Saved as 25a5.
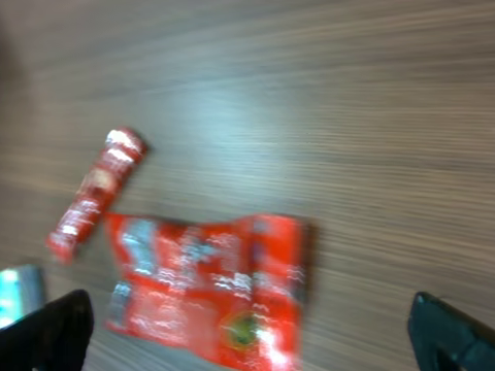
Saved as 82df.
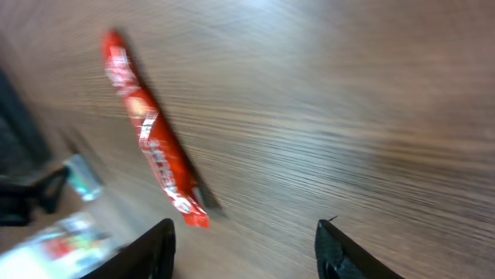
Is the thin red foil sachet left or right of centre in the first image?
left
